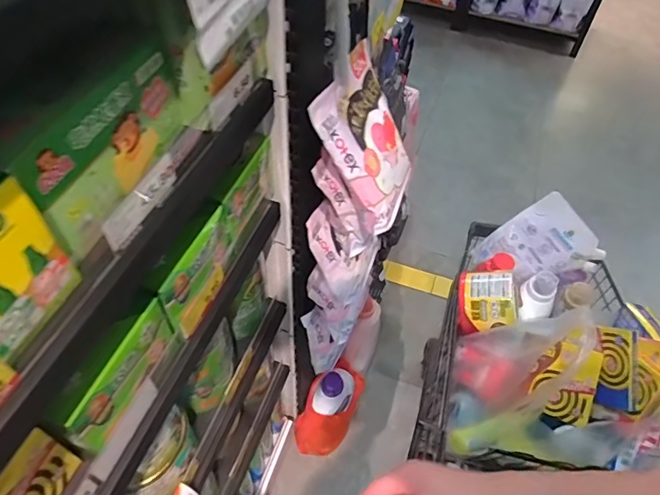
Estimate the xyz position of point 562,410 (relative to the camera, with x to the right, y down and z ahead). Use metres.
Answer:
(0.403, 0.282, 0.814)

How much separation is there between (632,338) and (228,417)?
2.241ft

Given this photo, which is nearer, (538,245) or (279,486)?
(538,245)

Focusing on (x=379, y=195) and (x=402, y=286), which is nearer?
(x=379, y=195)

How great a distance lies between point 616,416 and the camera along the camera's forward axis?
79.9 centimetres

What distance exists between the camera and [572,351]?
815 mm

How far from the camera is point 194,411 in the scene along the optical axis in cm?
77.0

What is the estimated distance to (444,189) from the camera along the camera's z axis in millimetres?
2244

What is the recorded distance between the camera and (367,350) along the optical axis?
1486 millimetres

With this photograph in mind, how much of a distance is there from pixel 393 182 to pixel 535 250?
23.33 inches

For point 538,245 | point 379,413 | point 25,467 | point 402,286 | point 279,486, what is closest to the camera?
point 25,467

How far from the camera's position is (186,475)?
69.6 centimetres

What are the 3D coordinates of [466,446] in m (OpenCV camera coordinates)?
(0.226, 0.327, 0.782)

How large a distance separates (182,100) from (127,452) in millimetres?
361

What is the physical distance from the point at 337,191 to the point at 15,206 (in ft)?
1.454

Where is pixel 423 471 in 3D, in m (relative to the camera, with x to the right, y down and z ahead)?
(0.095, 0.228, 0.485)

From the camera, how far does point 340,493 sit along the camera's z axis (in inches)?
55.12

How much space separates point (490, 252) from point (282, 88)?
77.4 cm

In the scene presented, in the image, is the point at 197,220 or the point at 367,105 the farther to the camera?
the point at 367,105

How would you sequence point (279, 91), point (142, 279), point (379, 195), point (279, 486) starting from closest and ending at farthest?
point (142, 279)
point (279, 91)
point (379, 195)
point (279, 486)

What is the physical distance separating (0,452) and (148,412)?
15.4cm

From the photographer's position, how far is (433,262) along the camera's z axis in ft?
6.559

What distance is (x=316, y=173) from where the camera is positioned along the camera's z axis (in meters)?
0.642
